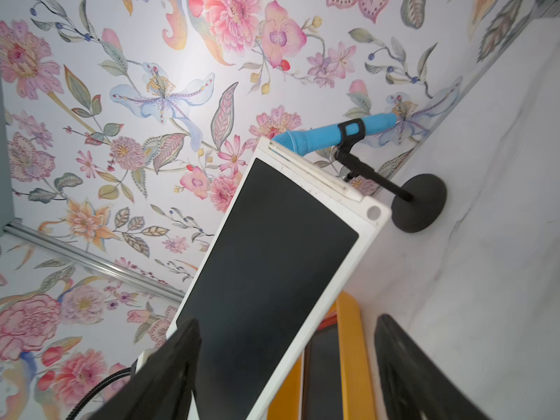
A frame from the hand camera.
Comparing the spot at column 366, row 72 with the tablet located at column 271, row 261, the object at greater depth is the spot at column 366, row 72.
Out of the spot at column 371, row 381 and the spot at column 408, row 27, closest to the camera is the spot at column 371, row 381.
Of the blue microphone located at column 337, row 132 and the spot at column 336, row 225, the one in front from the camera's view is the spot at column 336, row 225.
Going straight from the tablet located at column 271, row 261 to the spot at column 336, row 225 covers 6 centimeters.
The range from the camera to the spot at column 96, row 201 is 75 centimeters.
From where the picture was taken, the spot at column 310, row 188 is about 17 centimeters away.
